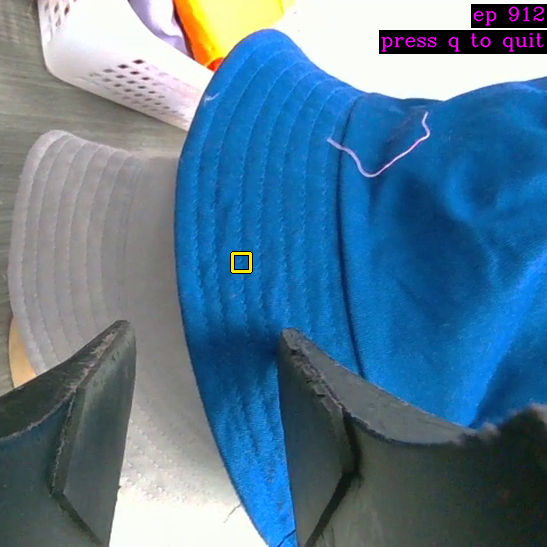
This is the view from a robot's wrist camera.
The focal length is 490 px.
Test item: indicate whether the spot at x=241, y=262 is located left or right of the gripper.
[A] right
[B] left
A
